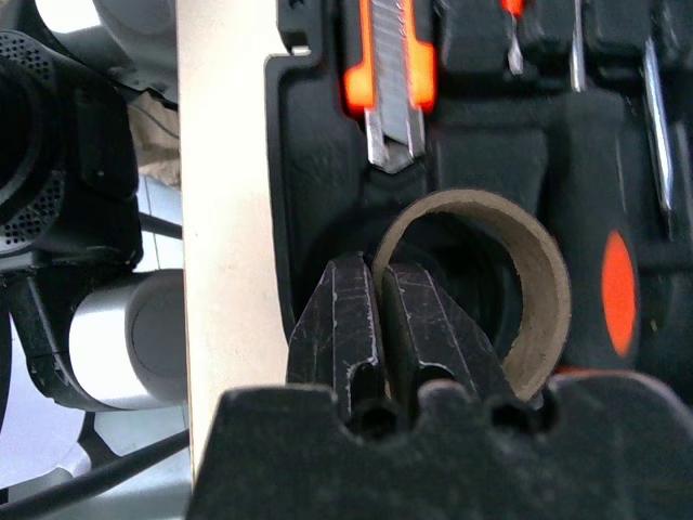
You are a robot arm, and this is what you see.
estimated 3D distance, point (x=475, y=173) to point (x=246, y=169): 70 mm
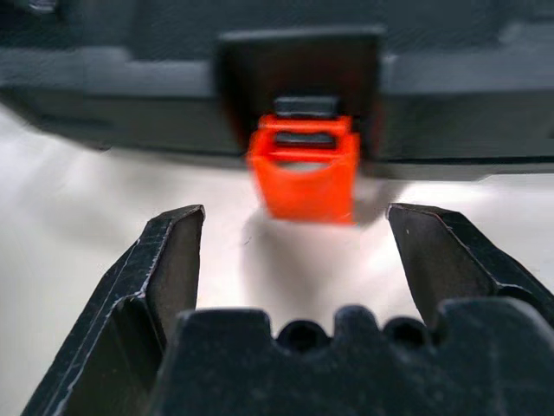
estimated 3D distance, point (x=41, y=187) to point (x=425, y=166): 147 mm
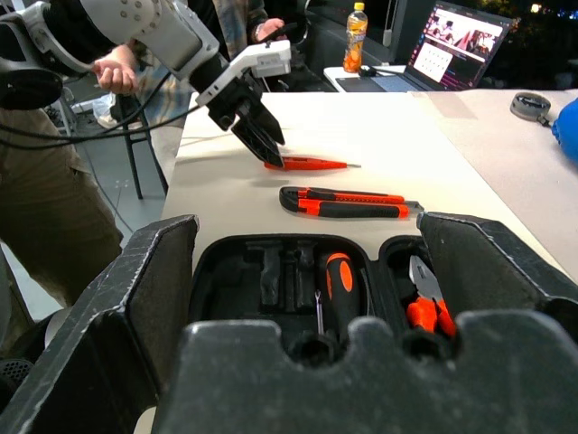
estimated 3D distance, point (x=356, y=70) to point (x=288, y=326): 1017 mm
